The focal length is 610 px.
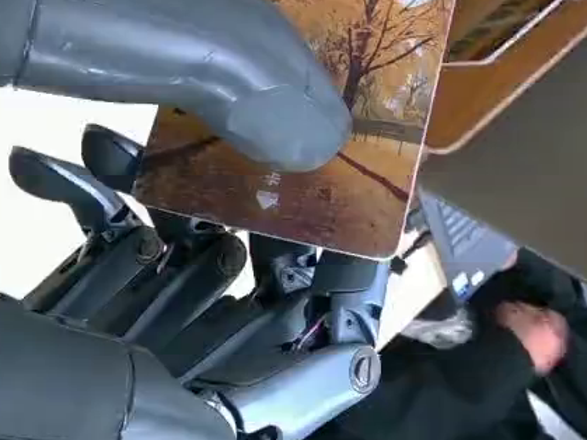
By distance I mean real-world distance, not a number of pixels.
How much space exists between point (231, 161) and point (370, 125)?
2.9 cm

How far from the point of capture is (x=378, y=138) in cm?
12.3

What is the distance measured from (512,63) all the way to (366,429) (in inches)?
20.06

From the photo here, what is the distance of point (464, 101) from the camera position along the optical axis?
25.2 centimetres

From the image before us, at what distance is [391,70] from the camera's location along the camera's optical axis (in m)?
0.12

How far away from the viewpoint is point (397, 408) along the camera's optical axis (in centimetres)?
66.6

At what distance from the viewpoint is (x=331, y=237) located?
0.400ft

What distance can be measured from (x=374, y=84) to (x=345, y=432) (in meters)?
0.61

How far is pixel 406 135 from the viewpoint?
12.3 centimetres

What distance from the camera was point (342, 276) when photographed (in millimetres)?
133

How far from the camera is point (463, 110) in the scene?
0.820ft

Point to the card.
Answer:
(322, 48)

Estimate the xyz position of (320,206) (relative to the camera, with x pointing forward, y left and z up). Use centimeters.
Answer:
(12.3, -0.6, 0.3)

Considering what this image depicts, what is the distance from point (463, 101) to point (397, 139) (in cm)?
14.3

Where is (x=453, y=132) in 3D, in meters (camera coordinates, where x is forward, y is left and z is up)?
(0.246, -0.066, 0.036)
